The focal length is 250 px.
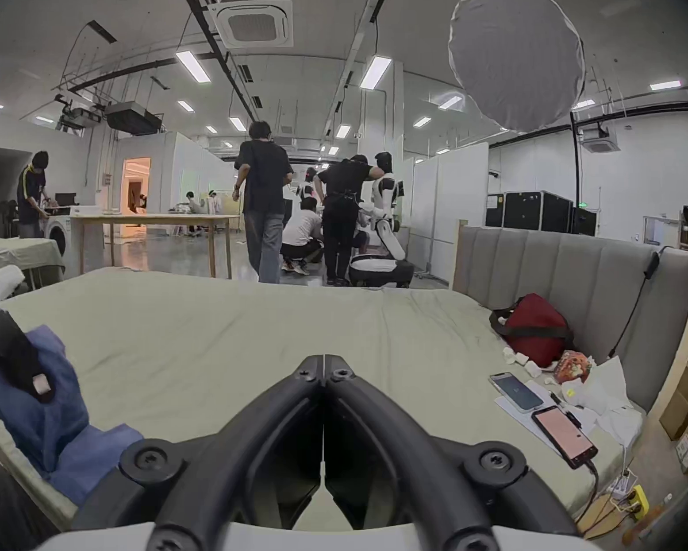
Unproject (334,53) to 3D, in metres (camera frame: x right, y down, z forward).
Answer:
(-0.120, -5.348, 4.484)

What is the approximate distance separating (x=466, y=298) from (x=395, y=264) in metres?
1.591

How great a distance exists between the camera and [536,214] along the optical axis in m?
3.104

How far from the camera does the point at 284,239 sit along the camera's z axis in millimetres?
2999

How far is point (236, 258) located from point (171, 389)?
3.939m

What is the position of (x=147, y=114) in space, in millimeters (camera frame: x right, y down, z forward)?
(-5180, -4164, 4294)

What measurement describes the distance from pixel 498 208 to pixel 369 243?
8.738 feet

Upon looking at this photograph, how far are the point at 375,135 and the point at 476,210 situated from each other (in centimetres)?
413.5

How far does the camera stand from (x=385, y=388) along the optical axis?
48.5cm

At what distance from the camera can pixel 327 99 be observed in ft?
21.184

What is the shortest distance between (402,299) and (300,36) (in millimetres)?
6110

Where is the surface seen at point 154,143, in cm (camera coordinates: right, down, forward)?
(-539.0, -365.3, 507.7)

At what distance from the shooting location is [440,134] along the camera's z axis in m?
6.979

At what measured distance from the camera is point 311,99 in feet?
21.160

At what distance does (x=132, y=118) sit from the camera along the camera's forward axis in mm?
3964

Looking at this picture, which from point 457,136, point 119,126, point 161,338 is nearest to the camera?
point 161,338

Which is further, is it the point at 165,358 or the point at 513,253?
the point at 513,253

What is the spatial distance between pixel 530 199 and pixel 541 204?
0.267m

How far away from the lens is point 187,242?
525.4 cm

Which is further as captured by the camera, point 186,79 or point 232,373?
point 186,79

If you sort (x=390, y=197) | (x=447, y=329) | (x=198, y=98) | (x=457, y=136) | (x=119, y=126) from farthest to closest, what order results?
(x=457, y=136)
(x=198, y=98)
(x=119, y=126)
(x=390, y=197)
(x=447, y=329)

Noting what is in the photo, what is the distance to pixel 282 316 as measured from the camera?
79.9cm

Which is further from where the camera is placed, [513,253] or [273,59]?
[273,59]
